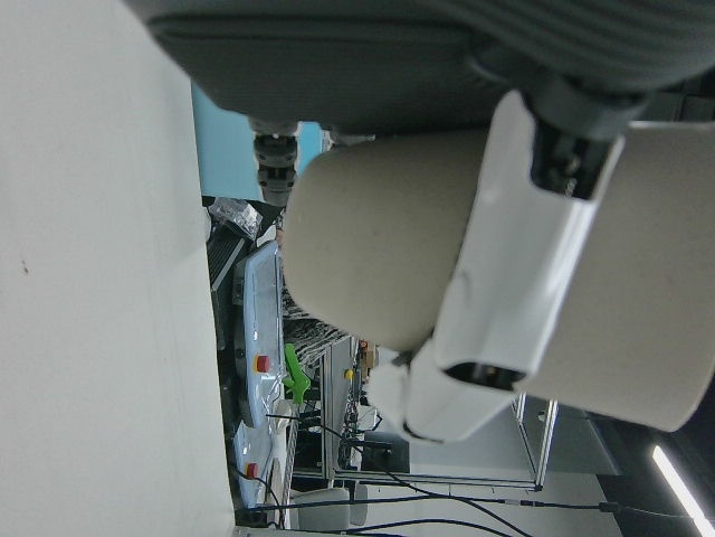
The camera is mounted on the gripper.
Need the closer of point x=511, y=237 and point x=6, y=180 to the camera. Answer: point x=511, y=237
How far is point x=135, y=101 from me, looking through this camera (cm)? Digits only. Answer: 48.1
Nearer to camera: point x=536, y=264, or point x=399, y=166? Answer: point x=536, y=264
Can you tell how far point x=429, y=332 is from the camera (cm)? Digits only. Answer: 10.5
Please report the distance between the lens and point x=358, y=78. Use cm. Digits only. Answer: 8.5
